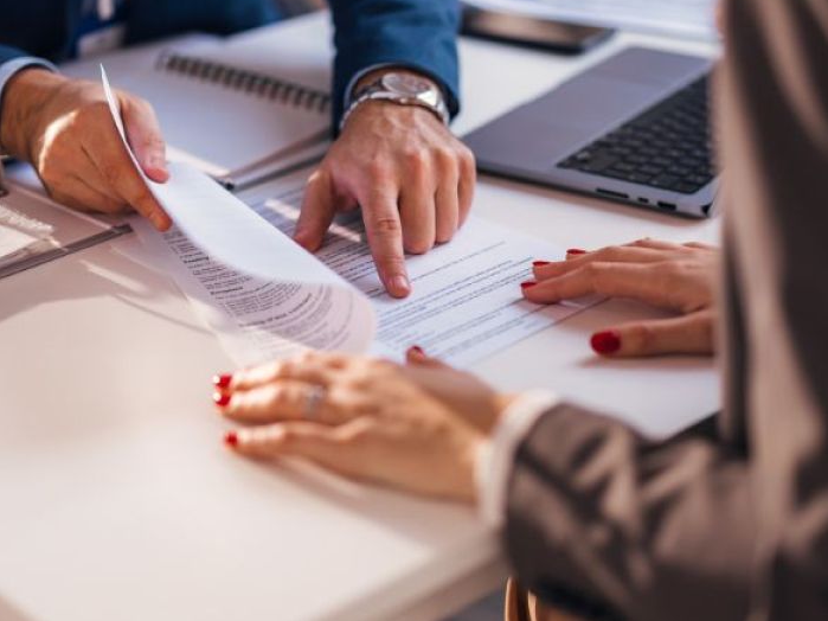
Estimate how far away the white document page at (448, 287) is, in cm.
107.2
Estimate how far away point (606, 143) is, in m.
1.349
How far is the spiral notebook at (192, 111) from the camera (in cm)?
149.4
